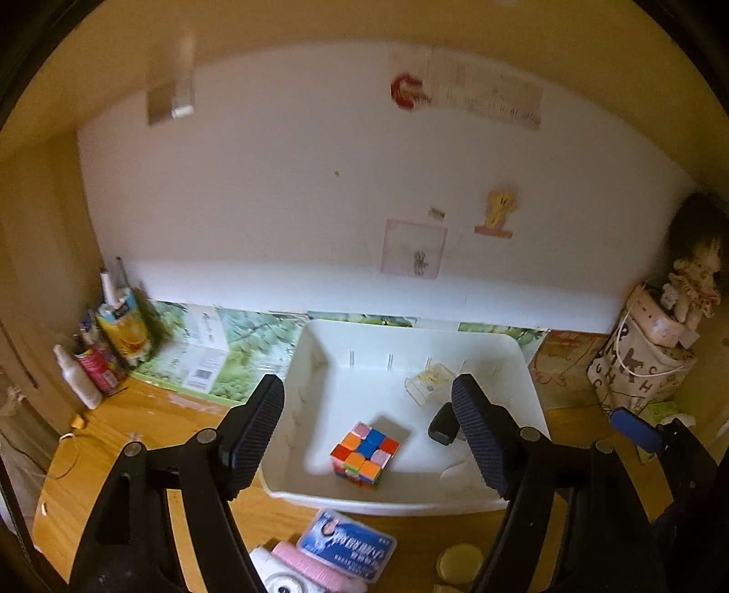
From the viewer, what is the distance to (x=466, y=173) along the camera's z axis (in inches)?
10.31

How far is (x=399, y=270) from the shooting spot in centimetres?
33.9

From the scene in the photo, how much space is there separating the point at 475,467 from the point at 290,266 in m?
0.355

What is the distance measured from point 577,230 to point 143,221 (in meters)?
0.611

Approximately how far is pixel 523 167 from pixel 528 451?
0.297m

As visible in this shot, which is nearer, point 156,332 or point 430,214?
point 430,214

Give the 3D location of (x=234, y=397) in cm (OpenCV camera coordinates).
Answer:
(-19.7, 14.0, 37.3)

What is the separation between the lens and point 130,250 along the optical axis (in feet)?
1.115

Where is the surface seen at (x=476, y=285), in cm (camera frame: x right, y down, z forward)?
(14.5, -2.5, 34.2)

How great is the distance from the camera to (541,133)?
0.219 metres

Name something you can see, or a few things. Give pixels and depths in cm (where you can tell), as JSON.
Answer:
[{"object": "bottles", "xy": [79, 381]}, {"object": "puzzle cube", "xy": [365, 455], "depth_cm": 26.8}, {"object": "white wall", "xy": [283, 218], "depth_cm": 30.8}, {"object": "white bin", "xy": [411, 502]}]

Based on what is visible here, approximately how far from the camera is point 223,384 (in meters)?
0.390

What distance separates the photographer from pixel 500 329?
0.378 m

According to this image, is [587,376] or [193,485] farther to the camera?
[587,376]

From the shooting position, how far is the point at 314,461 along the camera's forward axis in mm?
306

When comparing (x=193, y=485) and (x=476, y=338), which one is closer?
(x=193, y=485)

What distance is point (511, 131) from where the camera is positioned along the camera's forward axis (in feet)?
0.738

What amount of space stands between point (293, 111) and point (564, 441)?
22.38 inches
